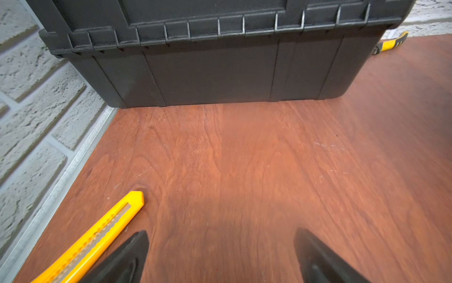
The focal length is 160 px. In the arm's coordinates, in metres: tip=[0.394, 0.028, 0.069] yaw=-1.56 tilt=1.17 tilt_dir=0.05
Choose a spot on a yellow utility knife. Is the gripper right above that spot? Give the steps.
Yellow utility knife: pixel (97, 235)
Where the gripper would land: (231, 254)
Offset right in the picture ≈ -0.132 m
Offset up in the picture ≈ 0.015 m
Picture right, in the arm's axes = (cos(yaw), sin(yaw)) = (cos(-1.56), sin(-1.56)) = (0.011, -1.000)
Picture up, in the arm's axes = (-sin(yaw), cos(yaw)) = (1.000, 0.011)
Move = offset right * picture right + offset up * picture up = -0.132 * (0.011, -1.000) + 0.015 * (1.000, 0.011) = (0.014, 0.132) m
Target = tip + move = (0.394, 0.028) + (0.014, 0.132) = (0.408, 0.160) m
Distance to move = sqrt(0.014^2 + 0.132^2) = 0.133 m
Lined up (within 0.02 m)? 0.133 >= 0.02, so no
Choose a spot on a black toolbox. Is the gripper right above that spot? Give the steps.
Black toolbox: pixel (219, 61)
Where the gripper would land: (231, 254)
Offset right in the picture ≈ -0.001 m
Offset up in the picture ≈ 0.188 m
Picture right, in the arm's axes = (cos(yaw), sin(yaw)) = (cos(-1.56), sin(-1.56)) = (0.011, -1.000)
Picture up, in the arm's axes = (-sin(yaw), cos(yaw)) = (1.000, 0.011)
Move = offset right * picture right + offset up * picture up = -0.001 * (0.011, -1.000) + 0.188 * (1.000, 0.011) = (0.188, 0.003) m
Target = tip + move = (0.394, 0.028) + (0.188, 0.003) = (0.582, 0.031) m
Distance to move = sqrt(0.188^2 + 0.003^2) = 0.188 m
Lined up (within 0.02 m)? 0.188 >= 0.02, so no
